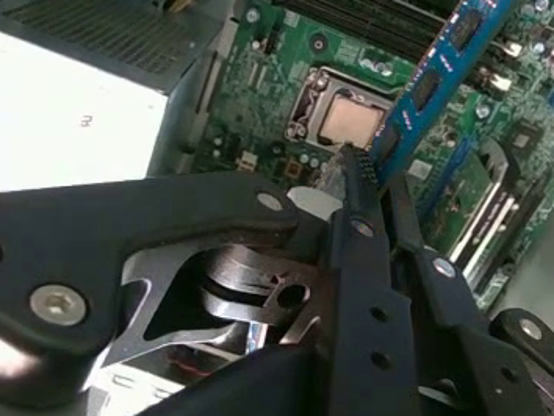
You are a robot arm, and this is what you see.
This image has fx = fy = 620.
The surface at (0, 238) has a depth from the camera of 3 inches.
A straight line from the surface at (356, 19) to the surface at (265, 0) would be 2 inches long.
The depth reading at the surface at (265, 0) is 15 inches.
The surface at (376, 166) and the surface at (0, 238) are 4 inches apart.
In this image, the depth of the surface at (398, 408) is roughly 3 inches.
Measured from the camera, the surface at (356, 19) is 15 inches away.
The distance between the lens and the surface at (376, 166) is 7 inches.
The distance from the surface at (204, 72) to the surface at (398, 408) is 14 inches.
